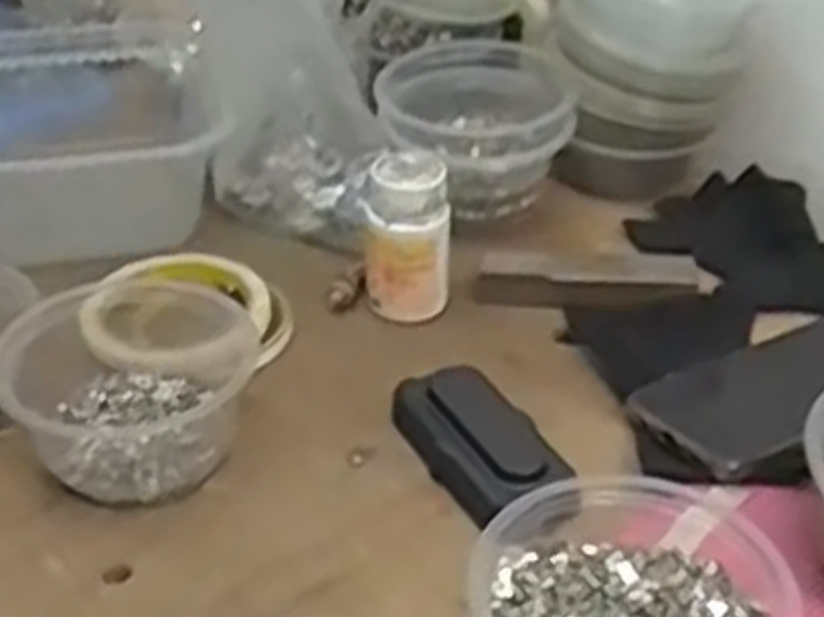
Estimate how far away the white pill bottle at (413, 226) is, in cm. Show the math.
Endpoints: (407, 150), (407, 324)
Actual span: about 9.3 cm
Span in the image = 324 - 150 = 174 px
Focal length: about 1300 px
Distance from the camera = focal length * actual span / span in the image = 1300 * 9.3 / 174 = 69.5 cm
